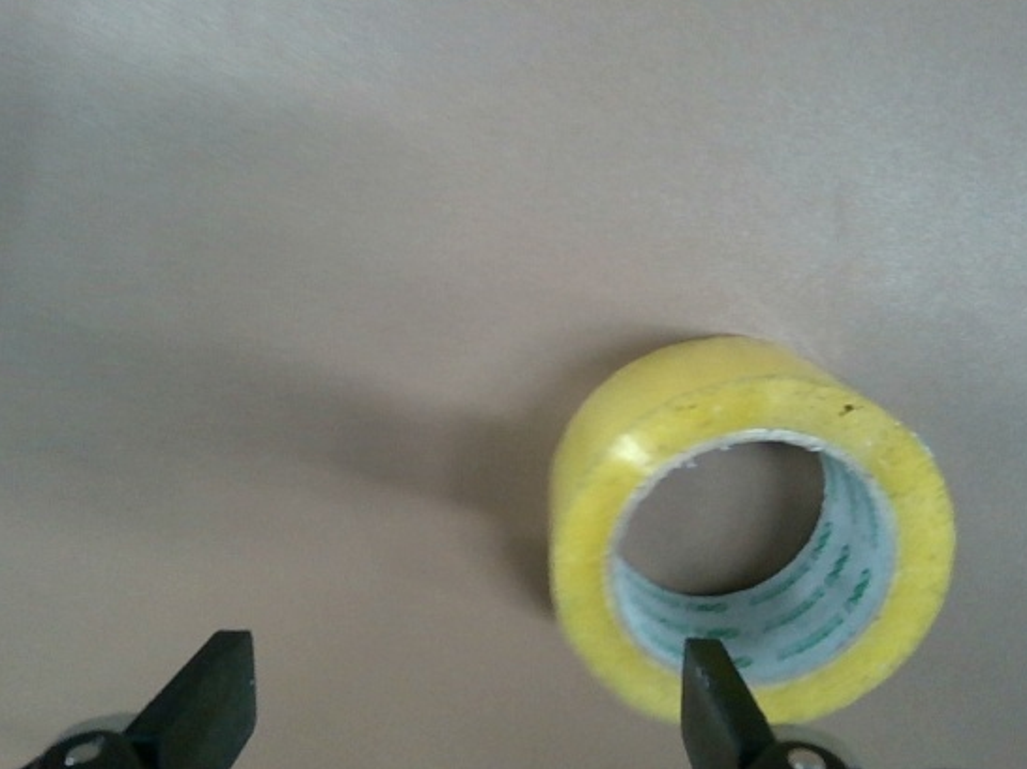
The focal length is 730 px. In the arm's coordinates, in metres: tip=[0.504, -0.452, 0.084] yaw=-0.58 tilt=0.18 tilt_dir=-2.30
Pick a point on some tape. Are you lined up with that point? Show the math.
Tape: at (821, 632)
Going straight down, the gripper lands at: (492, 514)
Error right in the image: about 0.100 m
Error up in the image: about -0.024 m
Image right, in the arm's axes = (cos(yaw), sin(yaw)) = (cos(-0.58), sin(-0.58)) = (0.836, -0.548)
Image up, in the arm's axes = (-sin(yaw), cos(yaw)) = (0.548, 0.836)
Move = error right * image right + error up * image up = 0.100 * (0.836, -0.548) + (-0.024) * (0.548, 0.836) = (0.070, -0.075) m
New position = tip + move = (0.504, -0.452) + (0.070, -0.075) = (0.574, -0.527) m
Length of the move = sqrt(0.070^2 + (-0.075)^2) = 0.103 m
Lined up (within 0.02 m)? 0.103 >= 0.02, so no
